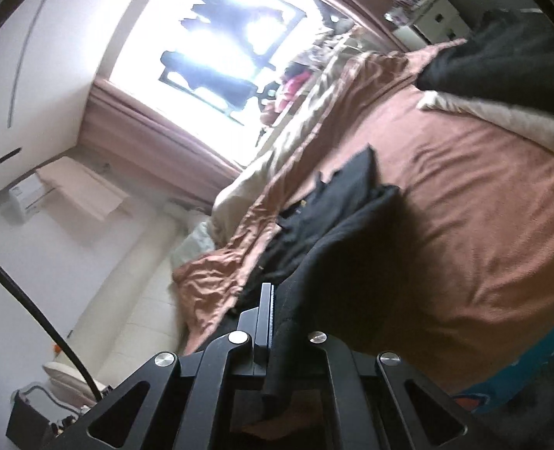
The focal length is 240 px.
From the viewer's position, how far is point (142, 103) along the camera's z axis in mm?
1599

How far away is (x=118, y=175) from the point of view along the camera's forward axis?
6.374 feet

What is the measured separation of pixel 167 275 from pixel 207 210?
0.718 meters

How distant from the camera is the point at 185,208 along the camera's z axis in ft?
6.803

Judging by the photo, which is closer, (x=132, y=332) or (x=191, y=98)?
(x=132, y=332)

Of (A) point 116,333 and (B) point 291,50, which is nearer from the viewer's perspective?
(A) point 116,333

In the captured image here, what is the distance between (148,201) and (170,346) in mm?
1461

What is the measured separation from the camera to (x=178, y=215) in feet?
6.799

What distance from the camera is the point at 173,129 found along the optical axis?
68.05 inches

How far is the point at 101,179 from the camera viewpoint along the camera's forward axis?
5.443 ft

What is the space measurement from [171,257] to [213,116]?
1.675 meters

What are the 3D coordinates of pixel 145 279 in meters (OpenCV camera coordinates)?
(-0.920, 0.380, 1.457)

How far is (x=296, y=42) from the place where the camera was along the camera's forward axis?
2.007 m

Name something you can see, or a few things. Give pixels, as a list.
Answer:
- blanket [492, 208]

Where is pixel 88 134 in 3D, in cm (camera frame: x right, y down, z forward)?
(-182.6, -88.6, 166.1)

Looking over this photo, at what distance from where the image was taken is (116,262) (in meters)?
1.469

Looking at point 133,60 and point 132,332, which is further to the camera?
point 133,60

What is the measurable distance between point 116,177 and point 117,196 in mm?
443
